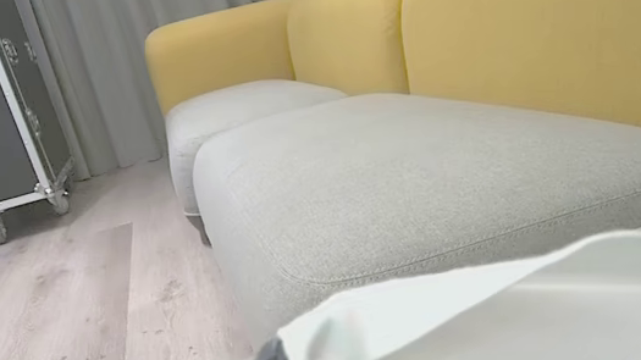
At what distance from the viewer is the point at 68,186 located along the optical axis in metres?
3.196

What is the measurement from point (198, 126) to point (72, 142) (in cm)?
184.2

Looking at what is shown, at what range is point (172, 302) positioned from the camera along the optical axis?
1422 mm

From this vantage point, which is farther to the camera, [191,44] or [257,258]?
[191,44]

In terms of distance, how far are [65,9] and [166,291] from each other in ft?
7.577

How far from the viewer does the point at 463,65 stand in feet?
4.470

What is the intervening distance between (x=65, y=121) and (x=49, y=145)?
71.9 cm

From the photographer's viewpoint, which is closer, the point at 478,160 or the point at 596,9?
the point at 478,160

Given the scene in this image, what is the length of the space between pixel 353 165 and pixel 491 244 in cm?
28.0

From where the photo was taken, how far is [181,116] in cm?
212.5

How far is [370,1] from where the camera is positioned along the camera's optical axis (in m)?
1.769

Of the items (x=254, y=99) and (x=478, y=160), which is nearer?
(x=478, y=160)

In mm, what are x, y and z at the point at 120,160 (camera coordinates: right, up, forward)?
(-1135, 108, 3445)

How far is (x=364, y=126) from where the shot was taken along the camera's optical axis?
3.456 ft

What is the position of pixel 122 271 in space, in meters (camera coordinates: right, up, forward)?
(-0.578, -0.263, 1.713)

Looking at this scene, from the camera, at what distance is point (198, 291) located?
4.821 ft

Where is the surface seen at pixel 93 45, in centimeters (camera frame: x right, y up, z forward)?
(-121.0, 70.2, 334.2)

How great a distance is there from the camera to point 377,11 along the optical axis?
1726 millimetres

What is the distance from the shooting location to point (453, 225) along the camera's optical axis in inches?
23.83

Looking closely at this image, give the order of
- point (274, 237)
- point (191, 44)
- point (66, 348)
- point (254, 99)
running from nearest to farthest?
point (274, 237)
point (66, 348)
point (254, 99)
point (191, 44)

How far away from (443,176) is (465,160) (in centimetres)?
5.1

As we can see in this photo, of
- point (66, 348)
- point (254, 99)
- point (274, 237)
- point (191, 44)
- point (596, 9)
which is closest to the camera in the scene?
point (274, 237)

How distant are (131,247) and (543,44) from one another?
1.386 m
